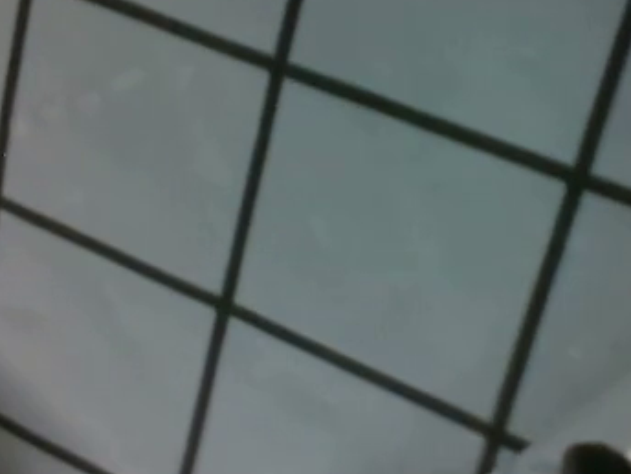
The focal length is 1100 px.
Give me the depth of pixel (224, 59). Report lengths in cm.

around 20.7 cm

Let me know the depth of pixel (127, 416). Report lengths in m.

around 0.228 m

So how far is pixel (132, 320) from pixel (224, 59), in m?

around 0.056 m

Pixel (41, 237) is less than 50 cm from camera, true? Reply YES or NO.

YES

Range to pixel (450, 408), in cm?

around 19.9 cm

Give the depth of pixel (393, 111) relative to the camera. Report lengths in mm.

around 194 mm

